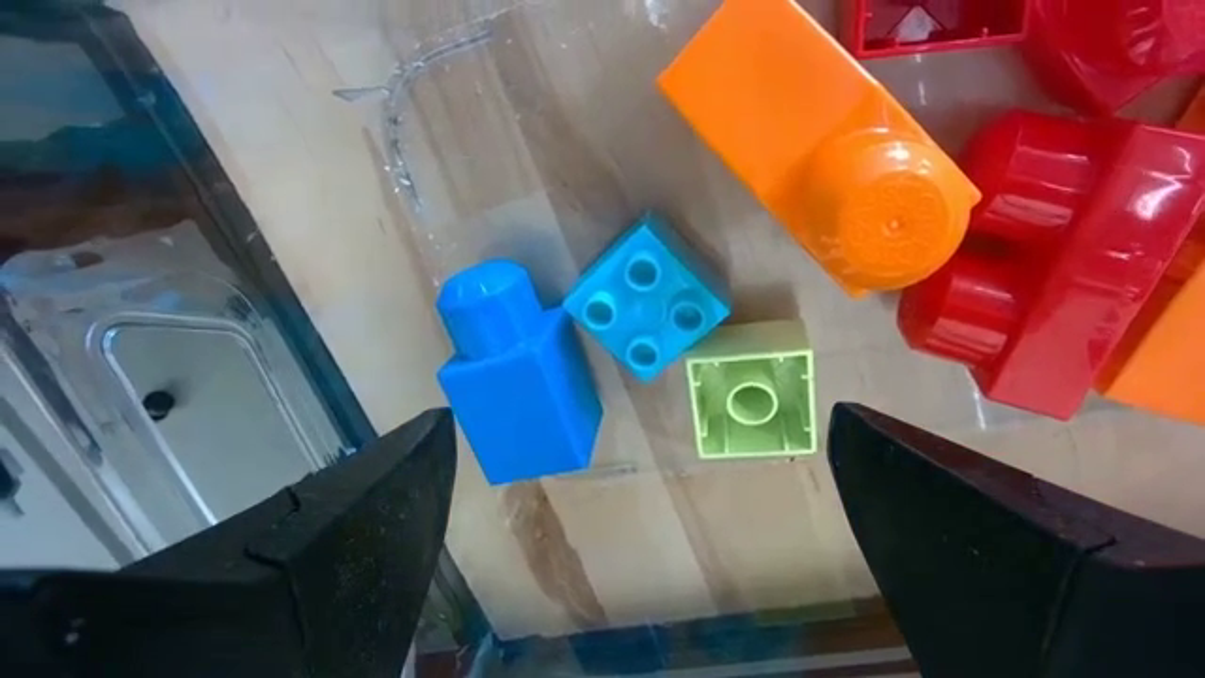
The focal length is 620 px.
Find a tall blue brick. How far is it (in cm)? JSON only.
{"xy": [513, 388], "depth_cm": 16.6}
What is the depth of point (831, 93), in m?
0.12
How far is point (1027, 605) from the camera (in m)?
0.07
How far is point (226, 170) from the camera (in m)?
0.19
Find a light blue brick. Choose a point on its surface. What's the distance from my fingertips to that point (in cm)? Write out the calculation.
Where the fingertips would meet: at (659, 441), depth ≈ 10.9 cm
Light blue brick: at (644, 298), depth ≈ 16.0 cm
Ahead = object depth − fingertip depth = 16.0 − 10.9 = 5.1 cm
Right of the fingertips ≈ 0.1 cm
Down from the fingertips ≈ -2.8 cm
Total distance = √(ahead² + right² + down²) = √(5.1² + 0.1² + (-2.8)²) = 5.8 cm
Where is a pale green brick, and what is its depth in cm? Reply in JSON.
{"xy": [750, 403], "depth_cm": 16.7}
